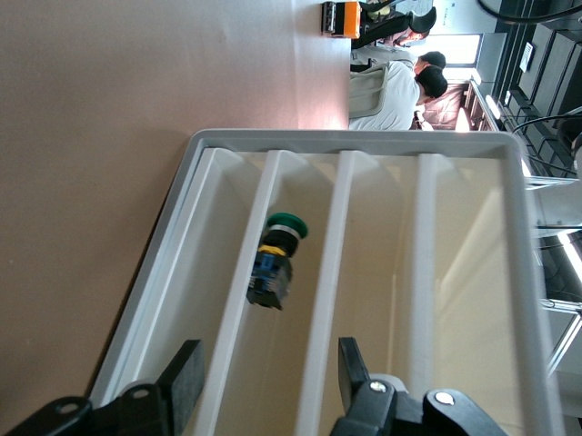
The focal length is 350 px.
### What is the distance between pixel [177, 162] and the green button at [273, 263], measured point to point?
approx 13.2 cm

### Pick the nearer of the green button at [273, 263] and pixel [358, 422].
Pixel [358, 422].

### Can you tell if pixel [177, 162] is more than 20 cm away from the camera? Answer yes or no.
Yes

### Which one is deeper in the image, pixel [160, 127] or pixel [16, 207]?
The farther one is pixel [160, 127].

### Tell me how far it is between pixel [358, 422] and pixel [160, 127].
My estimate is 27.3 cm.

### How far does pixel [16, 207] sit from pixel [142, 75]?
~13.5 cm

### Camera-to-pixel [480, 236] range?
It's roughly 32.6 cm from the lens.

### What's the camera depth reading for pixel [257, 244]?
Close to 28.3 cm.

